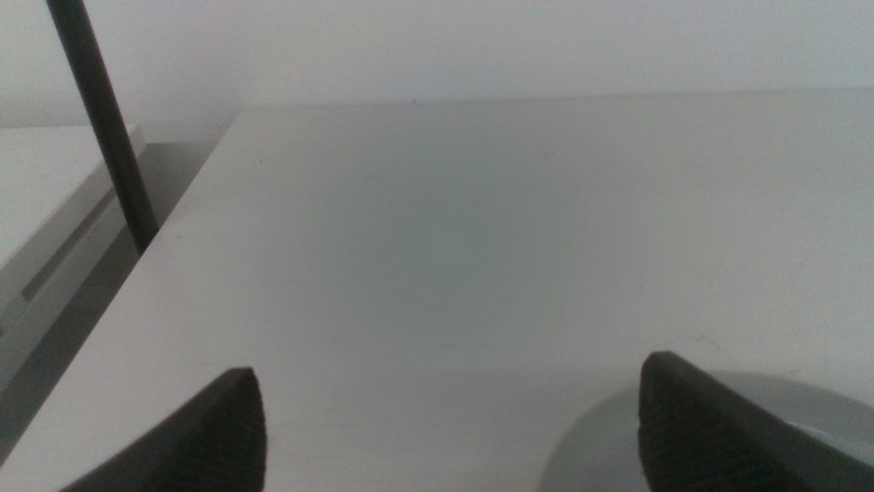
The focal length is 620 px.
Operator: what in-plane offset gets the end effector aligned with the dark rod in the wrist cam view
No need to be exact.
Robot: 22 centimeters to the left / 1 centimeter up.
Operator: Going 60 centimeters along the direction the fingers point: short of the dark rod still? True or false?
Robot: False.
